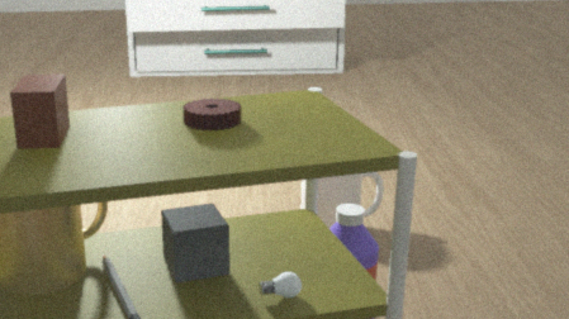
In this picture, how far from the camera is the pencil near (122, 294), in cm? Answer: approx. 61.3 cm
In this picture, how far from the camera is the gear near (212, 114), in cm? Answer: approx. 63.0 cm
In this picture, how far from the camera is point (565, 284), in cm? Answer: approx. 96.3 cm
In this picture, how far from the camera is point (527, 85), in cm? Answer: approx. 184.9 cm
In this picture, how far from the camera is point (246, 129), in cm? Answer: approx. 63.8 cm
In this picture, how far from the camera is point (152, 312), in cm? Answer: approx. 60.5 cm
